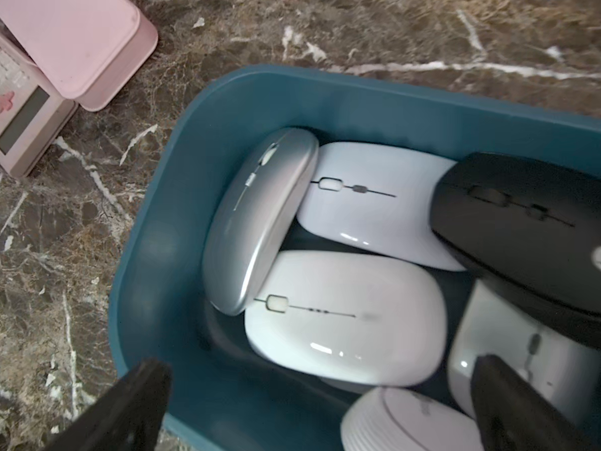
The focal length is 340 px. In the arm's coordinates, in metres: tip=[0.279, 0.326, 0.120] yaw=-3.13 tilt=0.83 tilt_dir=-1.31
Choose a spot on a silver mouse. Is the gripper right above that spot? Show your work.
Silver mouse: at (259, 216)
Spot straight below the gripper: (357, 350)
Gap right in the picture ~ -0.052 m
Gap up in the picture ~ 0.063 m
Picture right, in the arm's axes = (cos(yaw), sin(yaw)) = (cos(-3.13), sin(-3.13)) = (-1.000, -0.012)
Picture up, in the arm's axes = (-sin(yaw), cos(yaw)) = (0.012, -1.000)
Move = gap right * picture right + gap up * picture up = -0.052 * (-1.000, -0.012) + 0.063 * (0.012, -1.000) = (0.053, -0.062) m
Goal = tip + move = (0.279, 0.326) + (0.053, -0.062) = (0.332, 0.264) m
Length of the move = sqrt(0.053**2 + (-0.062)**2) = 0.082 m
Lined up (within 0.02 m)? 0.082 >= 0.02, so no
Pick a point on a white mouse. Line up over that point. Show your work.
White mouse: at (347, 316)
Spot straight below the gripper: (357, 350)
Gap right in the picture ~ -0.004 m
Gap up in the picture ~ 0.014 m
Picture right, in the arm's axes = (cos(yaw), sin(yaw)) = (cos(-3.13), sin(-3.13)) = (-1.000, -0.012)
Picture up, in the arm's axes = (-sin(yaw), cos(yaw)) = (0.012, -1.000)
Move = gap right * picture right + gap up * picture up = -0.004 * (-1.000, -0.012) + 0.014 * (0.012, -1.000) = (0.004, -0.014) m
Goal = tip + move = (0.279, 0.326) + (0.004, -0.014) = (0.283, 0.312) m
Length of the move = sqrt(0.004**2 + (-0.014)**2) = 0.015 m
Already lined up (within 0.02 m)? 0.015 < 0.02, so yes
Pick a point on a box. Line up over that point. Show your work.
Box: at (357, 96)
Spot straight below the gripper: (357, 350)
Gap right in the picture ~ 0.008 m
Gap up in the picture ~ 0.114 m
Picture right, in the arm's axes = (cos(yaw), sin(yaw)) = (cos(-3.13), sin(-3.13)) = (-1.000, -0.012)
Picture up, in the arm's axes = (-sin(yaw), cos(yaw)) = (0.012, -1.000)
Move = gap right * picture right + gap up * picture up = 0.008 * (-1.000, -0.012) + 0.114 * (0.012, -1.000) = (-0.007, -0.114) m
Goal = tip + move = (0.279, 0.326) + (-0.007, -0.114) = (0.272, 0.212) m
Length of the move = sqrt((-0.007)**2 + (-0.114)**2) = 0.114 m
Already lined up (within 0.02 m)? 0.114 >= 0.02, so no
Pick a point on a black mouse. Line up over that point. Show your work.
Black mouse: at (556, 243)
Spot straight below the gripper: (357, 350)
Gap right in the picture ~ 0.084 m
Gap up in the picture ~ 0.041 m
Picture right, in the arm's axes = (cos(yaw), sin(yaw)) = (cos(-3.13), sin(-3.13)) = (-1.000, -0.012)
Picture up, in the arm's axes = (-sin(yaw), cos(yaw)) = (0.012, -1.000)
Move = gap right * picture right + gap up * picture up = 0.084 * (-1.000, -0.012) + 0.041 * (0.012, -1.000) = (-0.084, -0.042) m
Goal = tip + move = (0.279, 0.326) + (-0.084, -0.042) = (0.195, 0.284) m
Length of the move = sqrt((-0.084)**2 + (-0.042)**2) = 0.094 m
Already lined up (within 0.02 m)? 0.094 >= 0.02, so no
